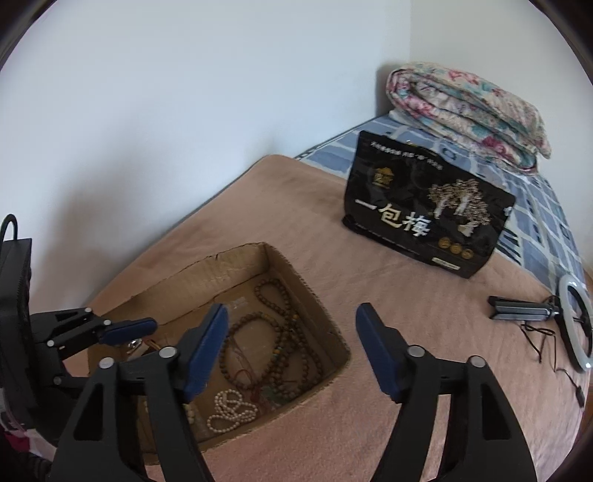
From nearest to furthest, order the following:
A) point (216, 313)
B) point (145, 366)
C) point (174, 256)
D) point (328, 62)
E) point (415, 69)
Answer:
point (145, 366)
point (216, 313)
point (174, 256)
point (328, 62)
point (415, 69)

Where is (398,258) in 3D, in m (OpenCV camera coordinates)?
(0.157, 0.018, 0.307)

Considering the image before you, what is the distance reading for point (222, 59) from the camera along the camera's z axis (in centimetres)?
28.1

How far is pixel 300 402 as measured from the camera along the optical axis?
0.474 ft

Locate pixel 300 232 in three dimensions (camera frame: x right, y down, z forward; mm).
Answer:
(14, -22, 347)

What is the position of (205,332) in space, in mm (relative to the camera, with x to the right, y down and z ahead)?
(-37, 37, 88)

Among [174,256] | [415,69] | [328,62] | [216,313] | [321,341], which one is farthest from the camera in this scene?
[415,69]

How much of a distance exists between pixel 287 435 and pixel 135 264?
329 mm

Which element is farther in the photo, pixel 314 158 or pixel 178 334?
pixel 314 158

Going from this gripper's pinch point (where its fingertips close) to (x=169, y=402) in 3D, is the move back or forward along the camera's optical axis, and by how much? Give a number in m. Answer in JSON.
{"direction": "back", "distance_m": 0.080}

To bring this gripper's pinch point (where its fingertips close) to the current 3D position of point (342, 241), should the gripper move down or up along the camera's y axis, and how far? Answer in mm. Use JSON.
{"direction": "up", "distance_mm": 45}

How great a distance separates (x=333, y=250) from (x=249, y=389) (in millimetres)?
213

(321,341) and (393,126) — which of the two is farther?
(393,126)

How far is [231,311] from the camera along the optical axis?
257 mm

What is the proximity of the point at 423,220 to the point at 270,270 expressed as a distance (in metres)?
0.212

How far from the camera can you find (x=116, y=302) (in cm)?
26.5

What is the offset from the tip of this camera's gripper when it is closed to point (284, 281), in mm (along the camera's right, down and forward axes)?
(-10, 4, 133)

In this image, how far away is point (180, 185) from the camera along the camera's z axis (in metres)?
0.358

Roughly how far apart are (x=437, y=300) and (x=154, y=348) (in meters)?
0.365

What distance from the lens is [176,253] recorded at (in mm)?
328

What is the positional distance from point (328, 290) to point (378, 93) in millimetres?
895

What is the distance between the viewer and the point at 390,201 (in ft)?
0.913

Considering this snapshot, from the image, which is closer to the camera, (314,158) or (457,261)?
(457,261)

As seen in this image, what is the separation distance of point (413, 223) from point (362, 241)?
0.276 feet

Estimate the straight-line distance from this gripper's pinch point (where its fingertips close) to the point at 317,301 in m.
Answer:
0.076

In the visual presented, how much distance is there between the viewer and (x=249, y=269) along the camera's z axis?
10.82 inches

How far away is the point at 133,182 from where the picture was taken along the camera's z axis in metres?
0.284
